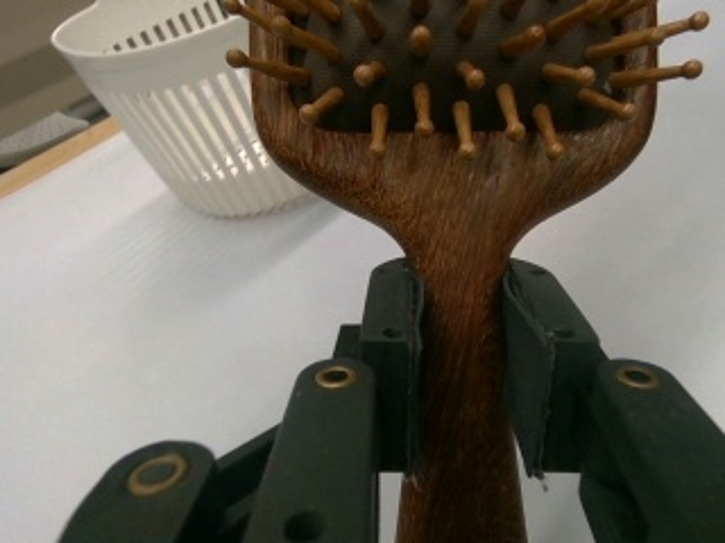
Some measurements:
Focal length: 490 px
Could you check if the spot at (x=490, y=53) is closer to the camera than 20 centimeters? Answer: yes
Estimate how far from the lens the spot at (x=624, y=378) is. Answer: about 6.4 centimeters
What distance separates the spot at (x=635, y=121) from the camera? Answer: about 8.0 centimeters
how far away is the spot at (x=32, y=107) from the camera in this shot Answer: about 126.2 centimeters
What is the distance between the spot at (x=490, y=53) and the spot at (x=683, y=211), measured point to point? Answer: about 17.8 centimeters
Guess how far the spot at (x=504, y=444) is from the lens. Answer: about 8.4 centimeters
